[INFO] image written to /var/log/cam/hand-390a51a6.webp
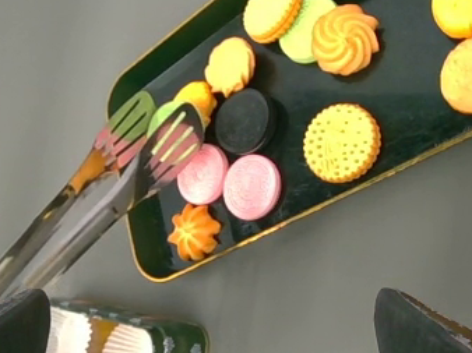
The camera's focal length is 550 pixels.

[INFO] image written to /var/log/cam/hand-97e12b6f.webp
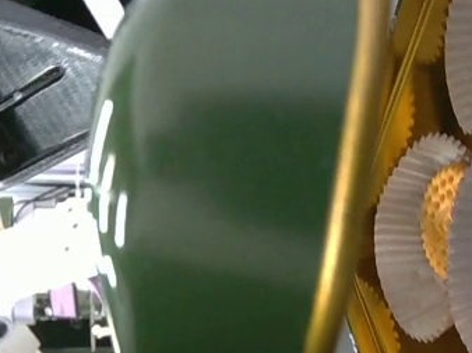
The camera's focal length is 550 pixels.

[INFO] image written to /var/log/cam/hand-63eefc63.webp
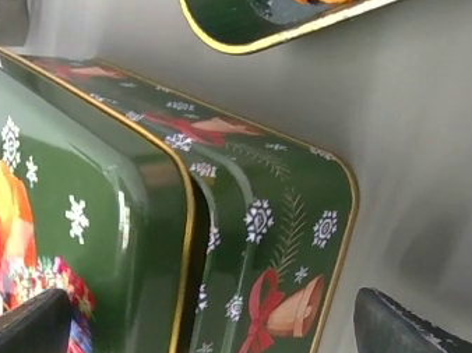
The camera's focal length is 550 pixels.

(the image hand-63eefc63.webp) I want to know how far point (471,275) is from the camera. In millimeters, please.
137
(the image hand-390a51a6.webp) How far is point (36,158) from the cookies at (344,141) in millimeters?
350
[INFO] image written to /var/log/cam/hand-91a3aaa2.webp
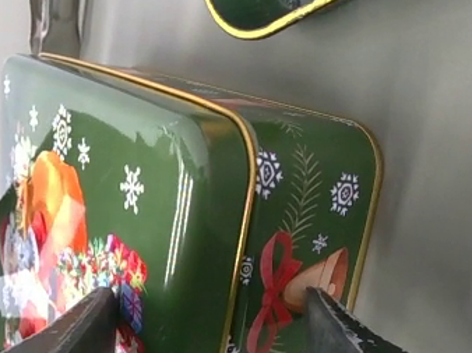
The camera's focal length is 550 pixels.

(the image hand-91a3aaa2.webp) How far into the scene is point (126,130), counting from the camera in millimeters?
139
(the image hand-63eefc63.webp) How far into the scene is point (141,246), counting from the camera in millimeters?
119
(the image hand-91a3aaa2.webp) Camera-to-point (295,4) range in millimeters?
175
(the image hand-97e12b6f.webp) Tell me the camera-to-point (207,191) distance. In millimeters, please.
60
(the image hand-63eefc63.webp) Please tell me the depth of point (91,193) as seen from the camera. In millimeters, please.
133
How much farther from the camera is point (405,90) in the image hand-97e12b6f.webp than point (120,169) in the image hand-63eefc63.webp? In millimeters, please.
91
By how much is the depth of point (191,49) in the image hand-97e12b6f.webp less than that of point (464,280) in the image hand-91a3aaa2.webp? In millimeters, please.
68
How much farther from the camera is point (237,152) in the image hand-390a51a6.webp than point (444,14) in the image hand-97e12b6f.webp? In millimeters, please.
181
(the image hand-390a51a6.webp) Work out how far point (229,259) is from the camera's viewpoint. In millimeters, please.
382
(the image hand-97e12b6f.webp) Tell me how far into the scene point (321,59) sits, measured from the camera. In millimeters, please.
63
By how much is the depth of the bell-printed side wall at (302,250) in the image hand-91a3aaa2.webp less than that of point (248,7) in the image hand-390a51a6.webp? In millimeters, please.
256
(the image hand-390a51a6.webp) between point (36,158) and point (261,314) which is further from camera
point (36,158)
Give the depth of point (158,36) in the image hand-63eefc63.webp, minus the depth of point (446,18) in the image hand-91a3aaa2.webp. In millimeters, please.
89
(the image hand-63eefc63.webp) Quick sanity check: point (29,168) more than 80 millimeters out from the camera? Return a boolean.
True
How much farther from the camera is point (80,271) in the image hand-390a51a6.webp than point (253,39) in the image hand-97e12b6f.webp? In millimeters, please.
416
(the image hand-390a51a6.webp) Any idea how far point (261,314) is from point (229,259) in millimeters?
47
